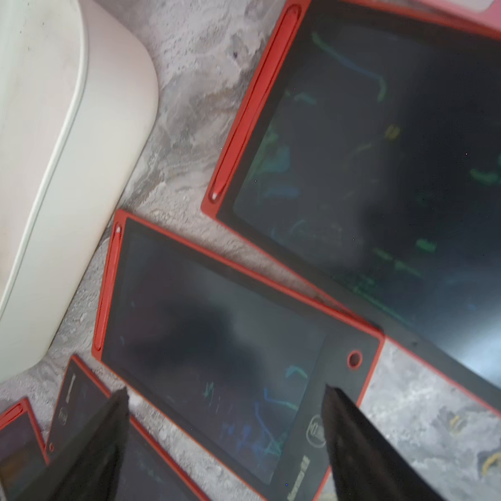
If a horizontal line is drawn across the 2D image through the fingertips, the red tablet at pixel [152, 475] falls below it.
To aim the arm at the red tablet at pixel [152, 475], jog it 6.6 cm to the left and 20.1 cm down.
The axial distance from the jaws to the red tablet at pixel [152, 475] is 7.9 cm.
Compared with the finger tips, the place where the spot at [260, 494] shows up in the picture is lower.
